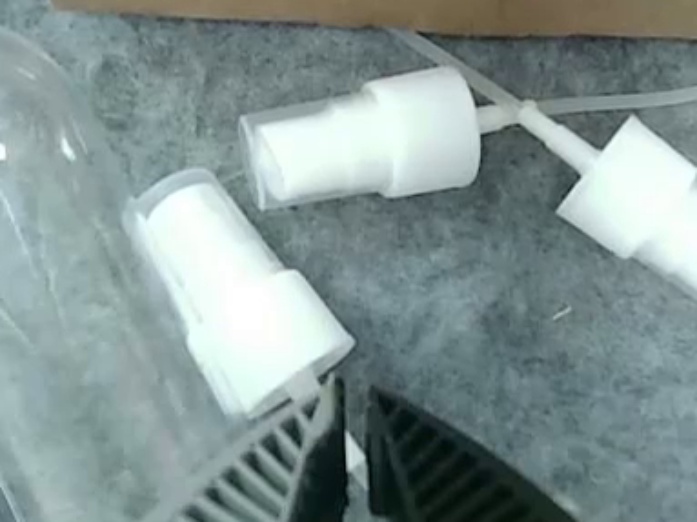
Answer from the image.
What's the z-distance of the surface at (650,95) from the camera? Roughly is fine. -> 16 cm.
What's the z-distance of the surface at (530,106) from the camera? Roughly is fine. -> 16 cm.
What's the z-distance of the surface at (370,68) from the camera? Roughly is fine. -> 16 cm.
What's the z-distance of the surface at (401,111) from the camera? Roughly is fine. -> 15 cm.
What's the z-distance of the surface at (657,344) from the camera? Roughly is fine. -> 15 cm.
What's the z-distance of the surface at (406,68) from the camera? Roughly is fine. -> 16 cm.
